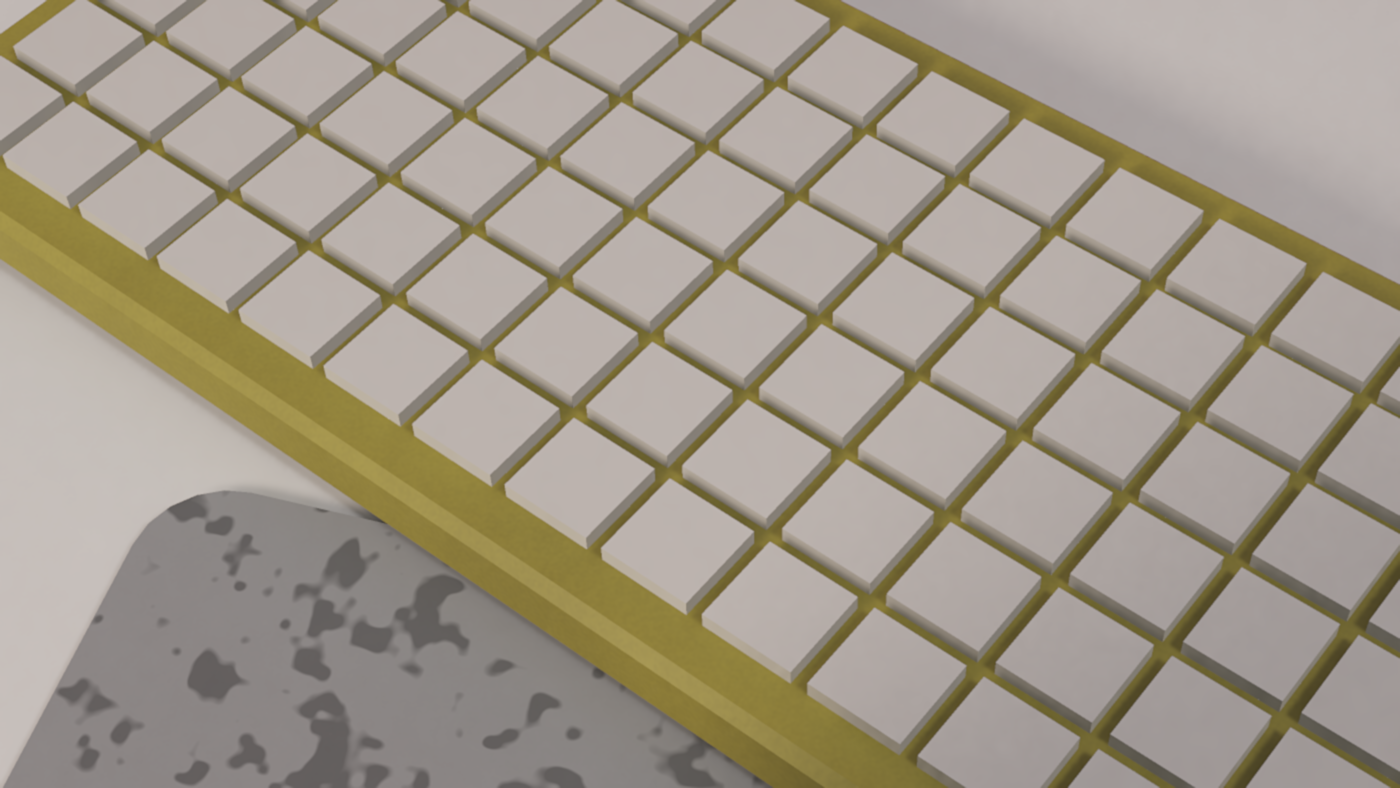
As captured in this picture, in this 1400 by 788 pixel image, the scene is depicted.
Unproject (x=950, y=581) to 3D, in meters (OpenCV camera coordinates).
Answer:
(0.036, 0.027, 0.347)

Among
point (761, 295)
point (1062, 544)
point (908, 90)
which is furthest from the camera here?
point (908, 90)

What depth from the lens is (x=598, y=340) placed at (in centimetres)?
37.7

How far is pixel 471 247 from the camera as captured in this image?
390 mm

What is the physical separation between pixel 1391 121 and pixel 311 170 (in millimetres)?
191

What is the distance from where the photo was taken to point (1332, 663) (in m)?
0.340

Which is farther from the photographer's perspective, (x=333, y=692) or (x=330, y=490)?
(x=330, y=490)

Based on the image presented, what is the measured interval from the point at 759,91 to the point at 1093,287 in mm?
71

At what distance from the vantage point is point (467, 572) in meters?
0.366

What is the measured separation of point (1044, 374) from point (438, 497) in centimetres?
9.5

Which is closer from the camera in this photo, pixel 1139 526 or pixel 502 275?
pixel 1139 526

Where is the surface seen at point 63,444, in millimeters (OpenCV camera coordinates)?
(-104, 8, 392)

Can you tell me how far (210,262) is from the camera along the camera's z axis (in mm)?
390

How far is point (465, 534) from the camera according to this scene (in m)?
0.360

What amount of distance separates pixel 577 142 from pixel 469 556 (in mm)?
81

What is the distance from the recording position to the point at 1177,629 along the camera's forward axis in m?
0.344

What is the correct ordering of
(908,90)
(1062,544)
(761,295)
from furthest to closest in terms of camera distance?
1. (908,90)
2. (761,295)
3. (1062,544)

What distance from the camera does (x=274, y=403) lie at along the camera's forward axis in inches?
14.81

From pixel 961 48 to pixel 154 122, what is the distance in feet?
0.481

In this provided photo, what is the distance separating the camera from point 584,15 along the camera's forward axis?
1.405 feet

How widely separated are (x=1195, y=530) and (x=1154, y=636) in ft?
0.064

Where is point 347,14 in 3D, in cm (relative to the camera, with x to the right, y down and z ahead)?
(-6.3, -6.7, 42.6)
